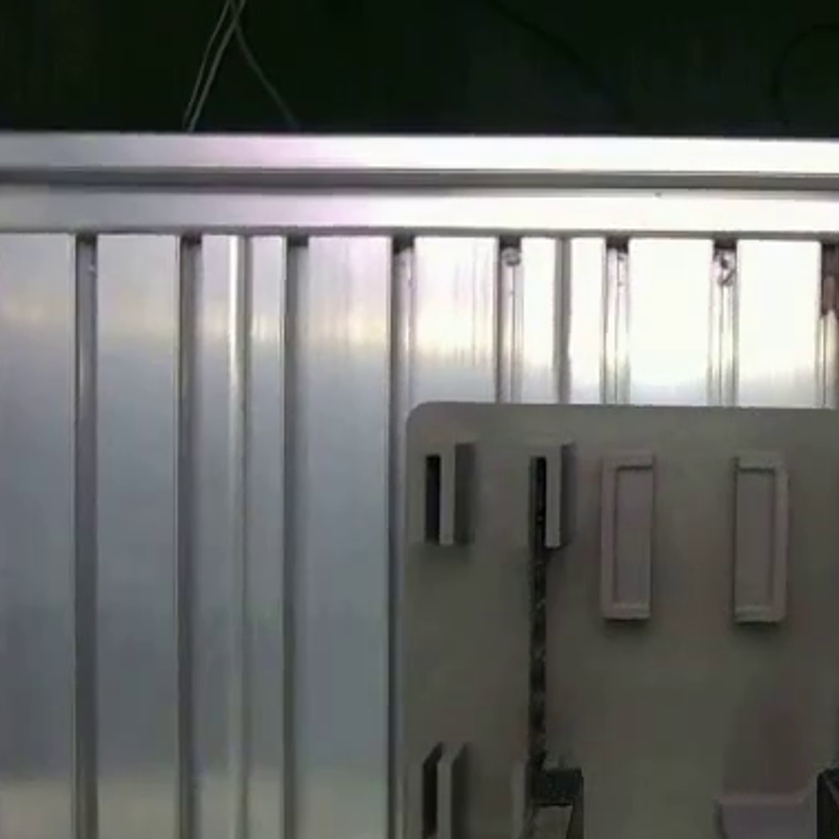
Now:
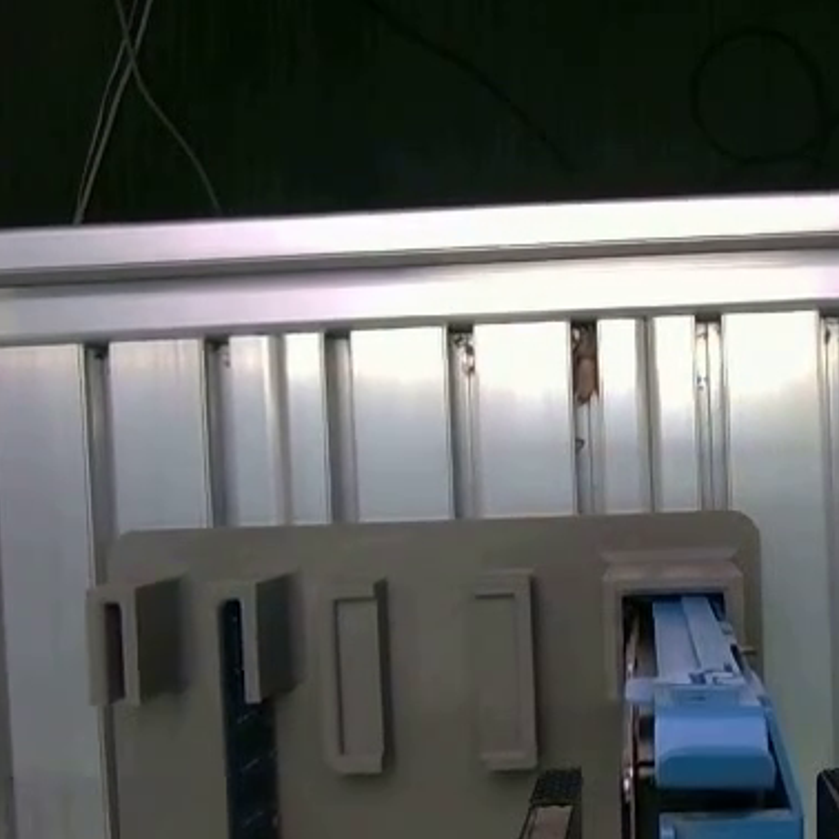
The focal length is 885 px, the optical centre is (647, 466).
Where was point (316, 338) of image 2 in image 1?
[598, 244]
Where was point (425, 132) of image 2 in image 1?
[514, 105]
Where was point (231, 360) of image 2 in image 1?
[522, 259]
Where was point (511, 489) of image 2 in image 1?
[760, 386]
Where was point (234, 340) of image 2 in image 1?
[526, 241]
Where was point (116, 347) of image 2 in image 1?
[422, 241]
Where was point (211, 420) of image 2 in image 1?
[500, 310]
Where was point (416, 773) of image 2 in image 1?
[670, 625]
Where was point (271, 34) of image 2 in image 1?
[371, 2]
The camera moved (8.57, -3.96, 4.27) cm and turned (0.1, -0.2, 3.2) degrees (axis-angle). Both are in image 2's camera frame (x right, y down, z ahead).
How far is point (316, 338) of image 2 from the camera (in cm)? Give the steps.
Match in image 1: (598, 244)
Lens distortion: small
Without the rotation = (598, 244) rotated by (-0.1, 0.2, -3.2) degrees = (589, 249)
Shift in x = 589 − 316 = 273 px
Pixels from centre = 589 − 647 = -58 px
Depth = (focal length × move right − pixels from centre × move ahead) ÷ shift = (885 × 8.57 − (-58) × 4.27) ÷ 273 = (7584.45 − (-247.66)) ÷ 273 = 7832.11 ÷ 273 = 28.7 cm
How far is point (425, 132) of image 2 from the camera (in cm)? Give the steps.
Match in image 1: (514, 105)
Lens distortion: small
Without the rotation = (514, 105) rotated by (-0.1, 0.2, -3.2) degrees = (497, 115)
Shift in x = 497 − 425 = 72 px
Pixels from centre = 497 − 647 = -150 px
Depth = (focal length × move right − pixels from centre × move ahead) ÷ shift = (885 × 8.57 − (-150) × 4.27) ÷ 72 = (7584.45 − (-640.5)) ÷ 72 = 8224.95 ÷ 72 = 114.2 cm
